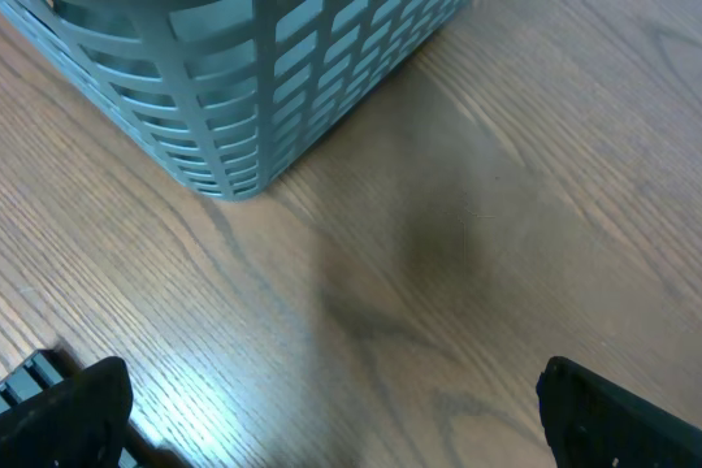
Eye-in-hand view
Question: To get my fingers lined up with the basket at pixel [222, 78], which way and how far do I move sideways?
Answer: 4.1 centimeters to the left.

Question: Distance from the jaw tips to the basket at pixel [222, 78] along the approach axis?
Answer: About 9.7 centimeters.

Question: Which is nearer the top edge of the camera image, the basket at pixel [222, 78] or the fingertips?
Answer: The basket at pixel [222, 78].

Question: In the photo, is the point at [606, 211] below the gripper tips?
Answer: No.

